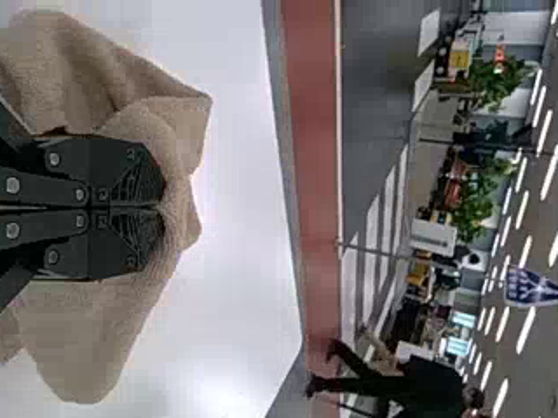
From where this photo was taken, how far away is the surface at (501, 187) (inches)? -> approx. 462.3 in
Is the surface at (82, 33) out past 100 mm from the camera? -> yes
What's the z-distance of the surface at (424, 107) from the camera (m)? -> approx. 7.341 m
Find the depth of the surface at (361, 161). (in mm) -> approx. 4164 mm
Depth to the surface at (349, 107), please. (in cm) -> approx. 349.2 cm
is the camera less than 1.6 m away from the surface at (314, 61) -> no
